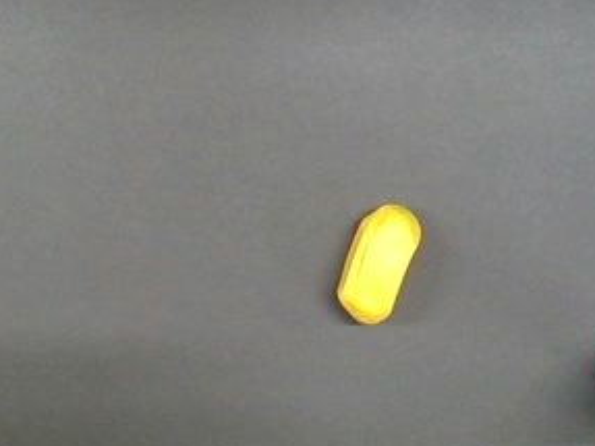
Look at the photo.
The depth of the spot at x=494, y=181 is 571 mm.
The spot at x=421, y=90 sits 562 mm from the camera.
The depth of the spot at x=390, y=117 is 564 mm.
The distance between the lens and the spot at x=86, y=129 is 561 mm.
